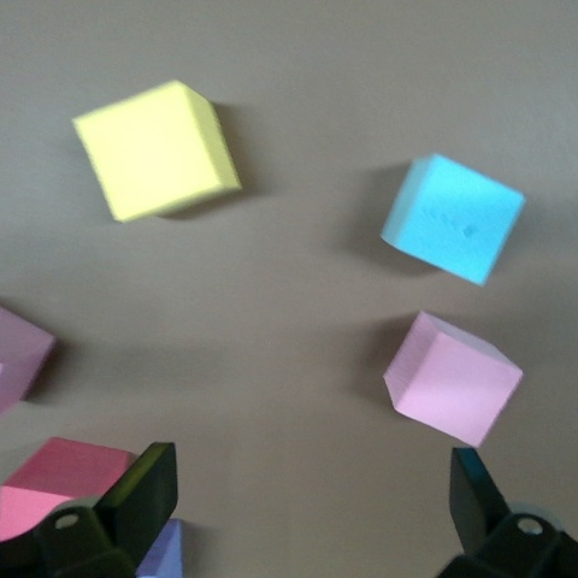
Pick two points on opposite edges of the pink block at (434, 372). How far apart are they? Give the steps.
Real size ≈ 8.0 cm
Edge pixels: (398, 352), (501, 409)
Size in the image = √((501 - 398)² + (409 - 352)²) = 118 px
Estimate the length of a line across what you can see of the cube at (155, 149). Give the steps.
Real size ≈ 6.4 cm
Edge pixels: (136, 96), (176, 208)
Size in the image = √((176 - 136)² + (208 - 96)²) = 119 px
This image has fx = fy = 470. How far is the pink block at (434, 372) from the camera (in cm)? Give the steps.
Depth = focal length · real size / size in the image = 470 · 8.0 / 118 = 31.9 cm
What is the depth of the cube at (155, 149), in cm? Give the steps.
Depth = focal length · real size / size in the image = 470 · 6.4 / 119 = 25.3 cm
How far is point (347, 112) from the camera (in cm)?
31.8
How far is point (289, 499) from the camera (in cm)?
37.8
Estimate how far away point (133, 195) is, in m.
0.267
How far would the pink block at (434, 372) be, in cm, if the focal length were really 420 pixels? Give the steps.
Depth = focal length · real size / size in the image = 420 · 8.0 / 118 = 28.5 cm
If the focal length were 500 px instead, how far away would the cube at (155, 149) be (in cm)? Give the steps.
Depth = focal length · real size / size in the image = 500 · 6.4 / 119 = 26.9 cm
